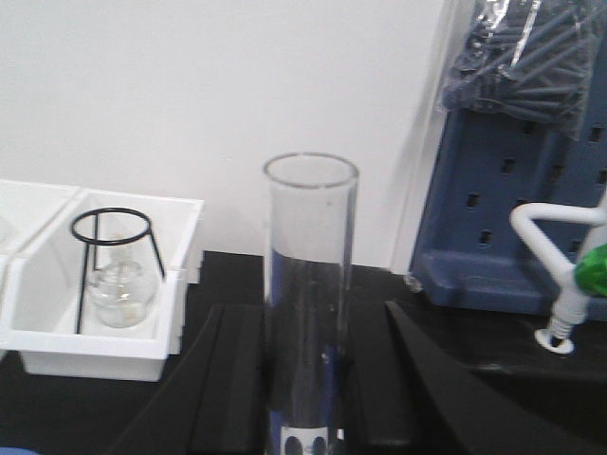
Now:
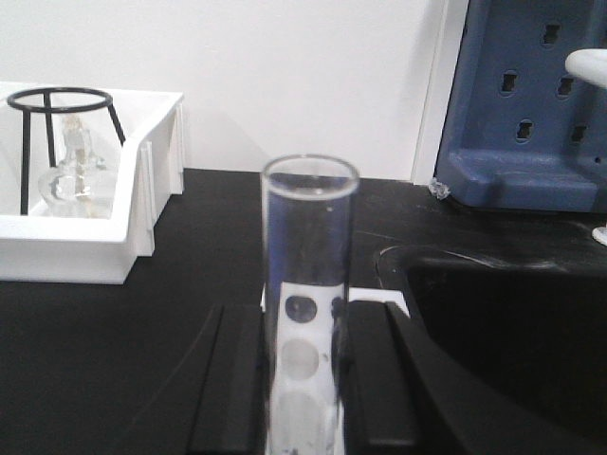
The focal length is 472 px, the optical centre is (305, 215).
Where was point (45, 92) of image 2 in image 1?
[97, 213]
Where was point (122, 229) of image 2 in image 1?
[164, 347]
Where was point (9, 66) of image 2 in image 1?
[52, 164]
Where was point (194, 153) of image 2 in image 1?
[206, 238]
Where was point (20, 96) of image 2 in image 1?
[77, 220]
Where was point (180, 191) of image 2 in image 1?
[197, 281]
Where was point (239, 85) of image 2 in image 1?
[249, 188]
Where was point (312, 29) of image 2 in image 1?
[313, 149]
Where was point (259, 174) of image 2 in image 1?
[261, 259]
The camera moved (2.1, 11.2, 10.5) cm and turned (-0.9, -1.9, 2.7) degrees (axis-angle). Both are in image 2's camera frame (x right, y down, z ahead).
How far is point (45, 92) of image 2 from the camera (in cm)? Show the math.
Same point in image 1: (97, 213)
Lens distortion: small
With the camera's turn undone = (97, 213) rotated by (0.9, 1.9, -2.7) degrees = (115, 215)
Shift in y = 215 - 92 = 123 px
Pixels from centre = 215 - 215 = 0 px
Depth = (focal length * move down - pixels from centre * move ahead) / shift = (472 * 11.2 - 0 * 10.5) / 123 = (5286.4 - 0) / 123 = 5286.4 / 123 = 43.0 cm
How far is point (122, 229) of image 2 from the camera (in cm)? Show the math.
Same point in image 1: (164, 347)
Lens distortion: small
With the camera's turn undone = (164, 347) rotated by (0.9, 1.9, -2.7) degrees = (188, 344)
Shift in y = 344 - 229 = 115 px
Pixels from centre = 344 - 215 = 129 px
Depth = (focal length * move down - pixels from centre * move ahead) / shift = (472 * 11.2 - 129 * 10.5) / 115 = (5286.4 - 1354.5) / 115 = 3931.9 / 115 = 34.2 cm
